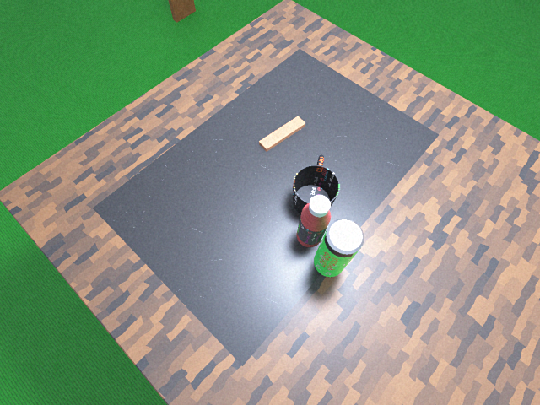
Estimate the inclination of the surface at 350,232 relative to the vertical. approximately 90°
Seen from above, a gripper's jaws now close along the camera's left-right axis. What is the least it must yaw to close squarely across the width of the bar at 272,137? approximately 49°
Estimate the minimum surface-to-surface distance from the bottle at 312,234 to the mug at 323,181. approximately 0.6 cm
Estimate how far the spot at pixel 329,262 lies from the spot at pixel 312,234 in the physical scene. approximately 5.6 cm
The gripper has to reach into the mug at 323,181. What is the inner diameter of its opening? approximately 7.7 cm
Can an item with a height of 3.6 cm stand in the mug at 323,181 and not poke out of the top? yep
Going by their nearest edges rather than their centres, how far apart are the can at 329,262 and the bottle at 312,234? approximately 0.9 cm
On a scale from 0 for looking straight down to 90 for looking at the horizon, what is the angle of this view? approximately 27°
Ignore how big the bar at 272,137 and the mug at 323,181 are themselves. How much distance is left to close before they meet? approximately 9.6 cm
